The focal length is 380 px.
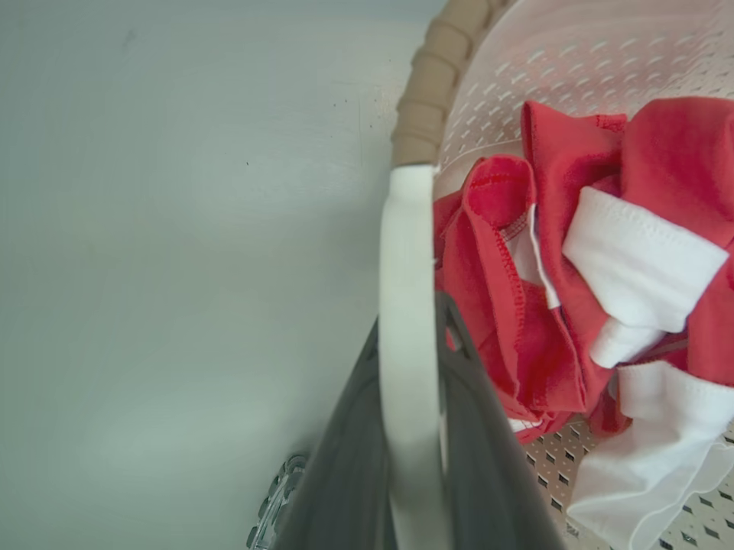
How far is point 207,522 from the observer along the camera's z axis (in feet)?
1.197

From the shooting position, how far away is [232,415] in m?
0.348

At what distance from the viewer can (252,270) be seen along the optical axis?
32.1 cm

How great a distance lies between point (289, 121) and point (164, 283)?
16.4cm

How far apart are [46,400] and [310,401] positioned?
0.216 m

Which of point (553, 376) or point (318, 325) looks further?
point (318, 325)

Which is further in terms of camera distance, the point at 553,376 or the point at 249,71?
the point at 249,71

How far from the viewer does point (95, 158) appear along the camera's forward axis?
29.5cm

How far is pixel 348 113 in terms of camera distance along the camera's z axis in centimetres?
29.8

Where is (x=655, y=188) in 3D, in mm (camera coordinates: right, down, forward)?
(103, -31, 120)

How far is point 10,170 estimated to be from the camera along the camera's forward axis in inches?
11.55

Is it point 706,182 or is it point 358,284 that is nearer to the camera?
point 706,182

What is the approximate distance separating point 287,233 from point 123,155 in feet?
0.434

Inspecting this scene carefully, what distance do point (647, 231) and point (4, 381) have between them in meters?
0.455

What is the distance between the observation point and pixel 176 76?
0.286 metres

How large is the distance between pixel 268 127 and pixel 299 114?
0.084ft

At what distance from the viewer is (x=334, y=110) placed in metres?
0.297

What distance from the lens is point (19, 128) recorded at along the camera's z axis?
0.287m

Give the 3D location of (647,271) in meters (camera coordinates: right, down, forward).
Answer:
(0.100, -0.001, 0.121)

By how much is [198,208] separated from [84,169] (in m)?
0.084

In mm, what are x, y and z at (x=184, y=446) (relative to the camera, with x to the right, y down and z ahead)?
(-161, 152, 351)
